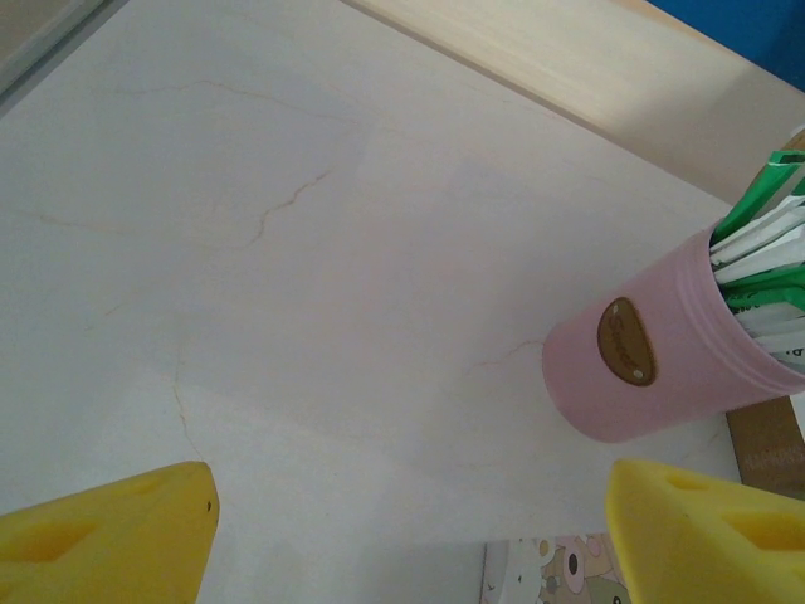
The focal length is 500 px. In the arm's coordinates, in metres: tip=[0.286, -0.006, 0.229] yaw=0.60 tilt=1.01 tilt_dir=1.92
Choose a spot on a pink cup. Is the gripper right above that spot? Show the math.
Pink cup: at (658, 357)
Spot straight below the gripper: (269, 546)
Offset right in the image: about 0.198 m
Offset up in the image: about 0.096 m
Image right, in the arm's axes = (cos(yaw), sin(yaw)) = (cos(0.60), sin(0.60)) = (0.825, 0.565)
Image up, in the arm's axes = (-sin(yaw), cos(yaw)) = (-0.565, 0.825)
Move = offset right * image right + offset up * image up = 0.198 * (0.825, 0.565) + 0.096 * (-0.565, 0.825) = (0.109, 0.191) m
New position = tip + move = (0.286, -0.006) + (0.109, 0.191) = (0.395, 0.185) m
Length of the move = sqrt(0.109^2 + 0.191^2) = 0.220 m
Lined up (within 0.02 m)? 0.220 >= 0.02, so no
